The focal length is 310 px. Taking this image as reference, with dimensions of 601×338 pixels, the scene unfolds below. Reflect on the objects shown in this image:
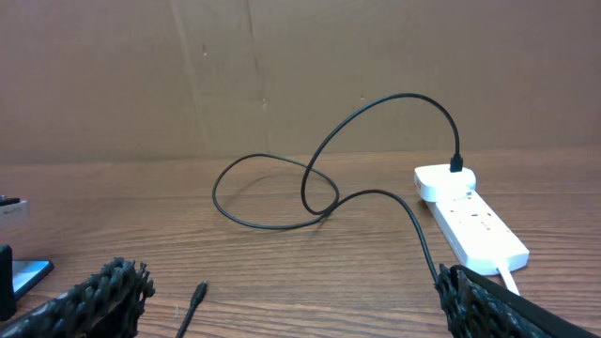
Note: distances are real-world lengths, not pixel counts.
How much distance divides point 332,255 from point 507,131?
435mm

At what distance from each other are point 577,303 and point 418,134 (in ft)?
1.20

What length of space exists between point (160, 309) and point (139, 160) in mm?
486

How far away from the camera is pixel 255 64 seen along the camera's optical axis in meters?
0.57

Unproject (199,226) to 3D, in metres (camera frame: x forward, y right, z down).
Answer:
(0.440, -0.142, 0.086)

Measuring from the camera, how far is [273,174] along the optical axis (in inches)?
22.32

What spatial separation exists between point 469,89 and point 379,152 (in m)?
0.19

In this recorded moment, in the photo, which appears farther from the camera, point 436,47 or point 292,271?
point 436,47

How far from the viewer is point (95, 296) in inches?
2.82

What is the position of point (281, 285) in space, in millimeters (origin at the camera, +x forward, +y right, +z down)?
(326, -18, 127)

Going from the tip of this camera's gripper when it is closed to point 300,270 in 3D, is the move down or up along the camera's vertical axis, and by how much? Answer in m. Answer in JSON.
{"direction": "down", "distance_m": 0.081}

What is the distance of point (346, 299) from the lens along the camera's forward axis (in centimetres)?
30.0

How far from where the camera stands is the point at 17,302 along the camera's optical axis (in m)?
0.34

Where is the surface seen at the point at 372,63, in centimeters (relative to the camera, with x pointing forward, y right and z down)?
(53.8, 13.1, -18.4)

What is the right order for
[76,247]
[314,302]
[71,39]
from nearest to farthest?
[314,302], [76,247], [71,39]

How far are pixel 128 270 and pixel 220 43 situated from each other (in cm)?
55.3

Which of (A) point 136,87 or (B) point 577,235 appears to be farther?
(A) point 136,87

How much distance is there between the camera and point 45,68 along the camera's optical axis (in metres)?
0.65

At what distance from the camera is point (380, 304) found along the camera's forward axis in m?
0.29

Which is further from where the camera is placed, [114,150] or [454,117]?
[114,150]

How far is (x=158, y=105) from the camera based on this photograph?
64.4 cm

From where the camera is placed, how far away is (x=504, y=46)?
0.50 m

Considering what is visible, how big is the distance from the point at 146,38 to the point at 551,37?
704mm

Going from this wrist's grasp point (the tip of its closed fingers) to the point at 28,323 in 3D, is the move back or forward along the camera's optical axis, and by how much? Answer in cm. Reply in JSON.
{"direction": "back", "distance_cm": 3.6}

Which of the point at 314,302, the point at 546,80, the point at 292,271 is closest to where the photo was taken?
the point at 314,302

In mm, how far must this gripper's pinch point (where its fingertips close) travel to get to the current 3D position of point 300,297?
235

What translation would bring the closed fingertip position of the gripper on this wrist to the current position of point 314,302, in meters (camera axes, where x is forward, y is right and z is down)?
(0.206, 0.016, 0.099)
